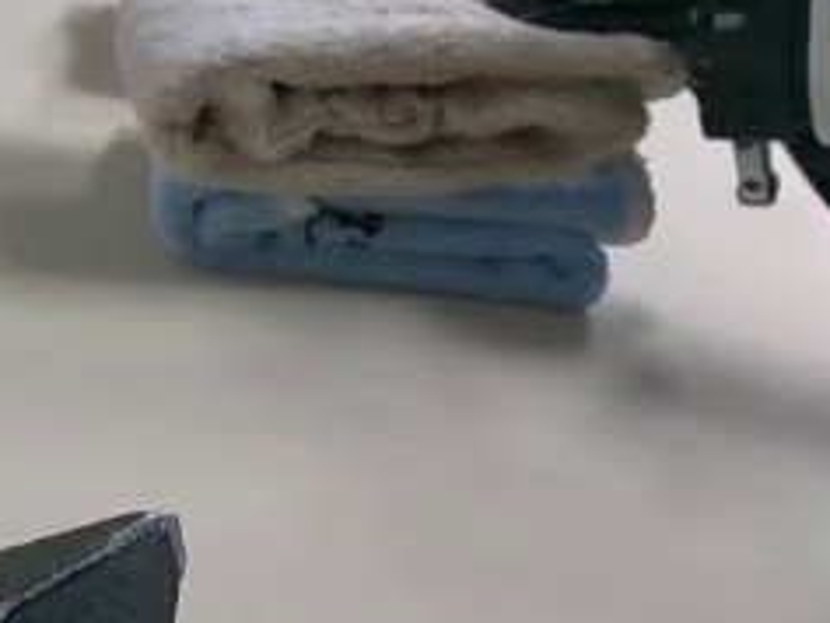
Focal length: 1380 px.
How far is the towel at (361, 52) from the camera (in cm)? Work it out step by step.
True size ≈ 15.4 cm
Endpoints: (120, 52), (667, 52)
Size in pixels = 667 - 120 = 547 px
Distance from the camera = focal length * true size / size in pixels = 1380 * 15.4 / 547 = 38.9 cm
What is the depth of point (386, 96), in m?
0.39
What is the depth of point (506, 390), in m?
0.37
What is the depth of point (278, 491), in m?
0.30
